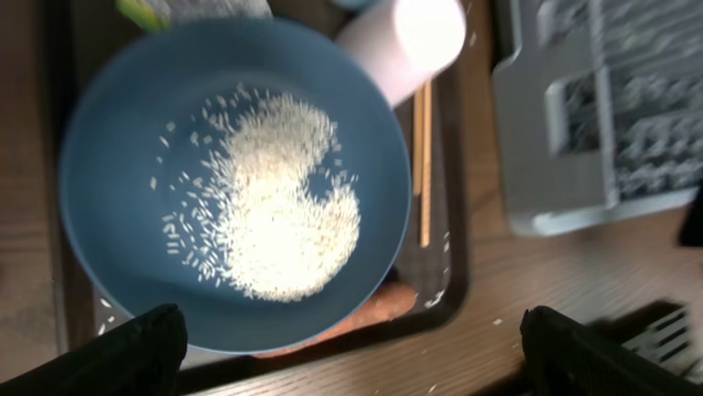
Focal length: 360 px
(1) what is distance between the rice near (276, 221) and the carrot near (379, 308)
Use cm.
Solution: 9.9cm
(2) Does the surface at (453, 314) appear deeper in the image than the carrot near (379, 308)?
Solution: yes
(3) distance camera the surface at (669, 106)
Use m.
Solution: 0.469m
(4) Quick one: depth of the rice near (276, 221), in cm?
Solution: 24.9cm
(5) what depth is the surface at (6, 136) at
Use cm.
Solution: 20.0cm
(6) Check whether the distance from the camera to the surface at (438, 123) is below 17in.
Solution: yes
